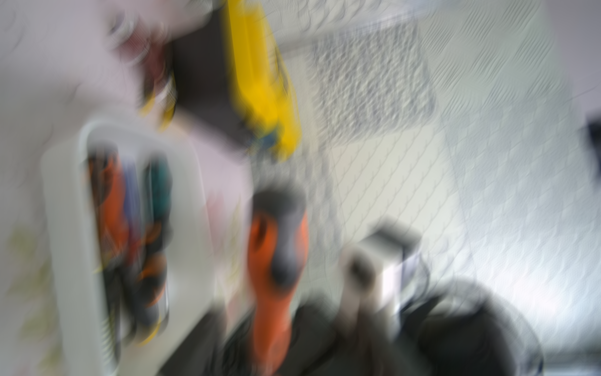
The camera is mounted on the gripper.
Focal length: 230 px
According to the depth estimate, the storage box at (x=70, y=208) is 0.179 m from the camera.
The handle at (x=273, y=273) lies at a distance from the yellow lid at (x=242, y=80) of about 0.347 m.
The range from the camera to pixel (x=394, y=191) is 0.744 m.
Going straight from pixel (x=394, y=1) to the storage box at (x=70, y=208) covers 0.929 m.
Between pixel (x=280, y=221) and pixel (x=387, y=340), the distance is 0.051 m.
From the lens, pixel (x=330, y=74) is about 0.806 m away.
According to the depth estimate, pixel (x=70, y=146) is 0.180 m from the camera.
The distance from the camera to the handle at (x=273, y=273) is 0.090 m.
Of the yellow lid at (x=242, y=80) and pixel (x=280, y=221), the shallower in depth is pixel (x=280, y=221).
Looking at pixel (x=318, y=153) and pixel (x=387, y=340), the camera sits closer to pixel (x=387, y=340).
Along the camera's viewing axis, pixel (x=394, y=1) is 0.742 m out.
